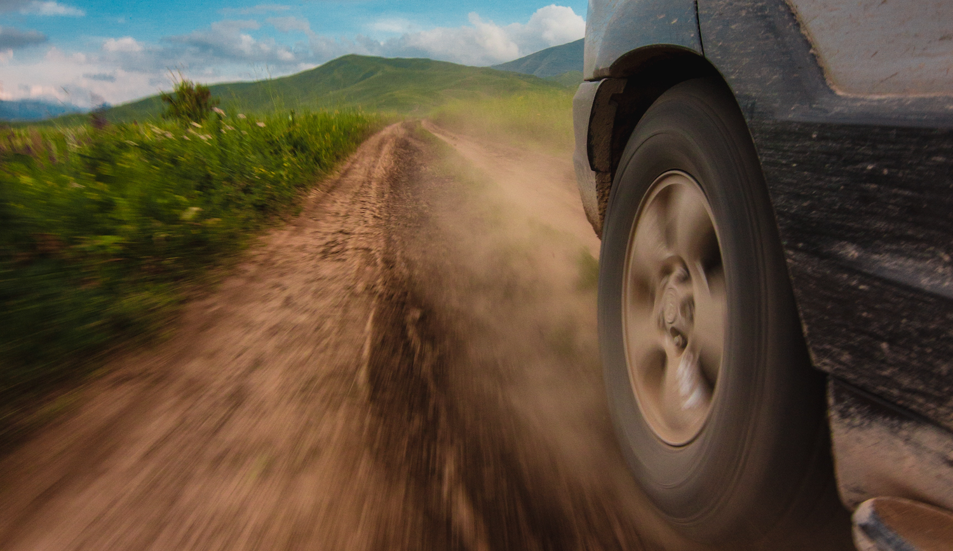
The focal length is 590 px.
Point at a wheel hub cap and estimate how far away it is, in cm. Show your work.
Position in the image: (674, 308)
Opposite edges: (674, 171), (674, 445)
Apparent span = 445 - 171 = 274 px
True span ≈ 47.9 cm
Distance from the camera = focal length * true span / apparent span = 590 * 47.9 / 274 = 103.1 cm
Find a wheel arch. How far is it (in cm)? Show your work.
Position in the image: (634, 104)
Opposite edges: (598, 228), (678, 47)
Apparent span = sqrt((678 - 598)^2 + (228 - 47)^2) = 198 px
True span ≈ 41.7 cm
Distance from the camera = focal length * true span / apparent span = 590 * 41.7 / 198 = 124.3 cm
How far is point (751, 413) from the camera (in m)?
0.756
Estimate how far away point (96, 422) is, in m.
1.260
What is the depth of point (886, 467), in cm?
64.4
